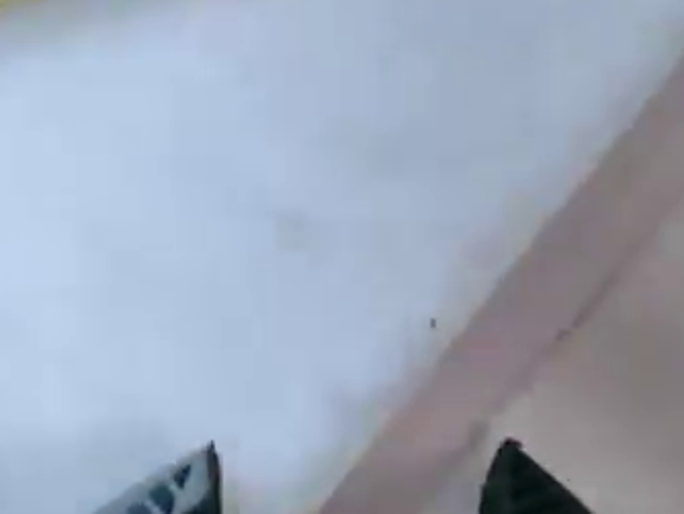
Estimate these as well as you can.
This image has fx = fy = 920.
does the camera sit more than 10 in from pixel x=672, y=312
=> No.
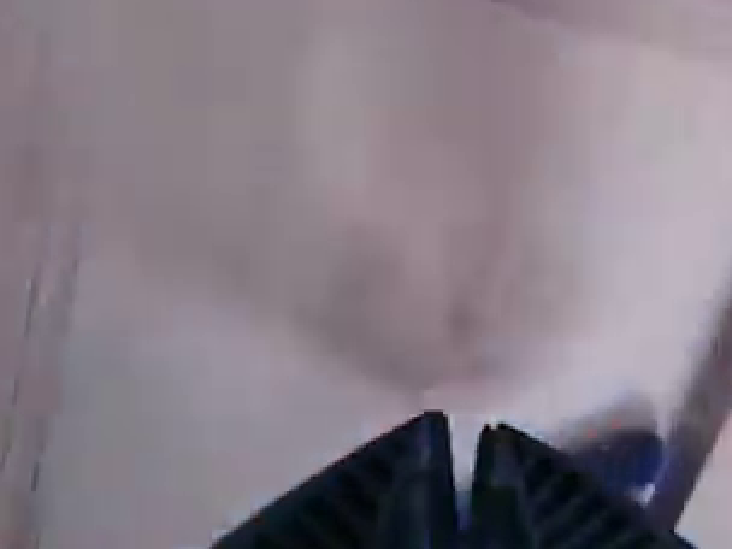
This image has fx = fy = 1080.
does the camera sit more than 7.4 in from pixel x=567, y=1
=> No.
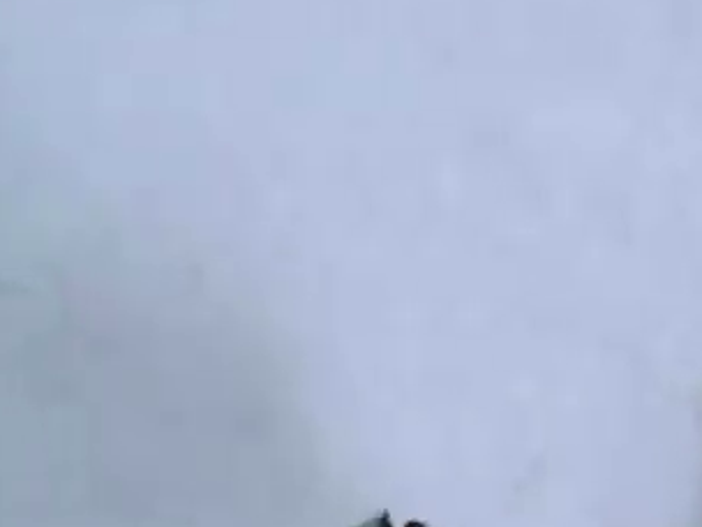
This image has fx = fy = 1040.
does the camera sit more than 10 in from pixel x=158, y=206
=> No.
